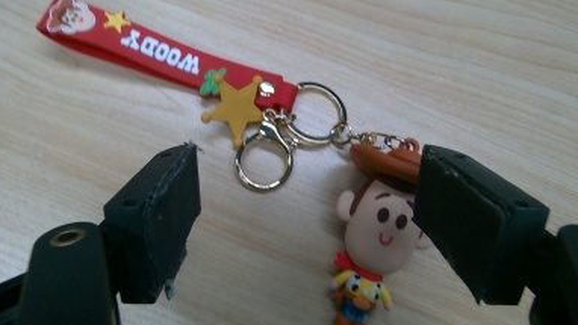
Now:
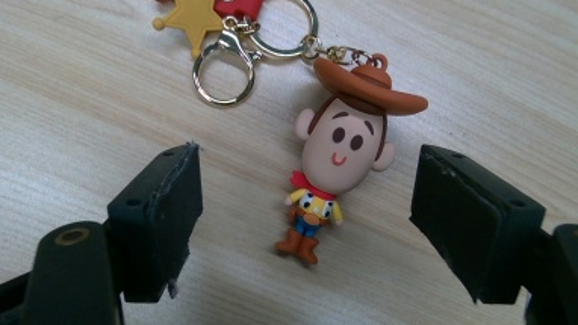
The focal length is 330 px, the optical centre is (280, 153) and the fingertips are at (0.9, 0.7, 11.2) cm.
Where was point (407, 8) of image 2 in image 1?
[423, 97]
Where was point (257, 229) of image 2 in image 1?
[303, 316]
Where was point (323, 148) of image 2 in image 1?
[368, 228]
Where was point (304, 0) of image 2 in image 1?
[332, 93]
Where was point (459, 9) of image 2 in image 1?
[468, 96]
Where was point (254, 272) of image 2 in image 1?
out of view
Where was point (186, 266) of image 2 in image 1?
out of view
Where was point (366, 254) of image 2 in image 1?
out of view
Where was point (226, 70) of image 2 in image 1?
[265, 156]
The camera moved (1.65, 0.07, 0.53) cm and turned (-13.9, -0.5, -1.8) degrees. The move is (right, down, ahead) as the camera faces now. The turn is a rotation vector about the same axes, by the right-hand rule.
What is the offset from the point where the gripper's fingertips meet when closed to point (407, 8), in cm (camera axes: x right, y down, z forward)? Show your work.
Same point in image 1: (423, 97)
Lens distortion: small
Corrected for the turn = (423, 97) rotated by (13.9, 0.5, 1.8) degrees = (440, 14)
Shift in x = 440 − 407 = 33 px
Pixels from centre = 440 − 280 = 160 px
Depth = (focal length × move right − pixels from centre × move ahead) / shift = (330 × 1.65 − 160 × 0.53) / 33 = (544.5 − 84.8) / 33 = 459.7 / 33 = 13.9 cm
Right of the camera = (x − centre x) × depth / focal length = (407 − 280) × 13.9 / 330 = 5.3 cm
Down from the camera = (y − centre y) × depth / focal length = (8 − 153) × 13.9 / 330 = -6.1 cm
From the fingertips = (right, down, depth) − fingertips = (5.3, -6.1, 13.9) − (0.9, 0.7, 11.2) = (4.4, -6.8, 2.7) cm
Is that point where the fingertips would close? no
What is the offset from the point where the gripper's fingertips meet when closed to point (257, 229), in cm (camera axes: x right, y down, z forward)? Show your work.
Same point in image 1: (303, 316)
Lens distortion: small
Corrected for the turn = (303, 316) rotated by (13.9, 0.5, 1.8) degrees = (300, 226)
Shift in x = 300 − 257 = 43 px
Pixels from centre = 300 − 280 = 20 px
Depth = (focal length × move right − pixels from centre × move ahead) / shift = (330 × 1.65 − 20 × 0.53) / 43 = (544.5 − 10.6) / 43 = 533.9 / 43 = 12.4 cm
Right of the camera = (x − centre x) × depth / focal length = (257 − 280) × 12.4 / 330 = -0.9 cm
Down from the camera = (y − centre y) × depth / focal length = (229 − 153) × 12.4 / 330 = 2.9 cm
From the fingertips = (right, down, depth) − fingertips = (-0.9, 2.9, 12.4) − (0.9, 0.7, 11.2) = (-1.8, 2.2, 1.2) cm
Is that point where the fingertips would close? no
